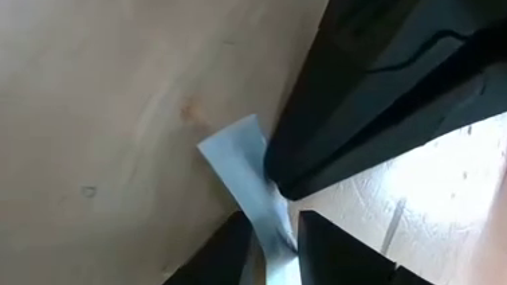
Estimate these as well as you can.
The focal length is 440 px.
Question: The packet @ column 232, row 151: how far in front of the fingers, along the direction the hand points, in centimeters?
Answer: 0.6

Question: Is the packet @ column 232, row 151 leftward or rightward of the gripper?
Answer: left

